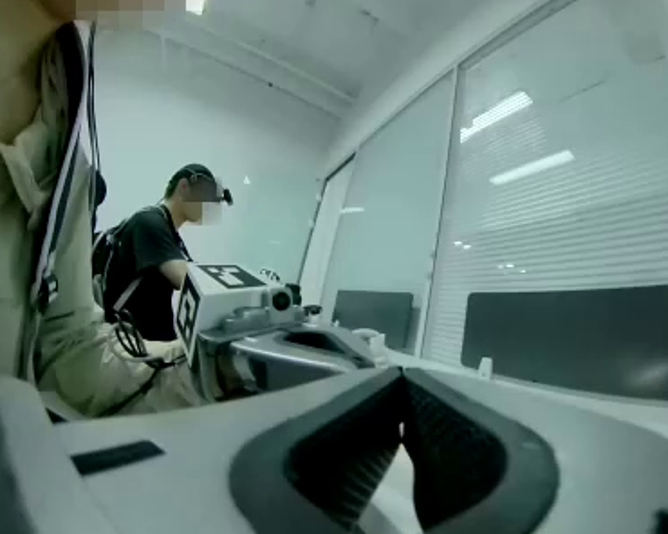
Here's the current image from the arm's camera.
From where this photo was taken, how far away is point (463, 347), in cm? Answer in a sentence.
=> The distance from the camera to point (463, 347) is 83.6 centimeters.
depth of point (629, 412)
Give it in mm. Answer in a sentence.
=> In camera coordinates, point (629, 412) has a depth of 306 millimeters.
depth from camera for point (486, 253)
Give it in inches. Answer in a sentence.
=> Measured from the camera, point (486, 253) is 33.3 inches away.
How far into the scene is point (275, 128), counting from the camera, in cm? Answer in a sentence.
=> Point (275, 128) appears at a camera distance of 333.2 centimeters.
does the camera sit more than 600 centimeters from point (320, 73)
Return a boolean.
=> false
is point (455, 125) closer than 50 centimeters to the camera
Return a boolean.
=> false
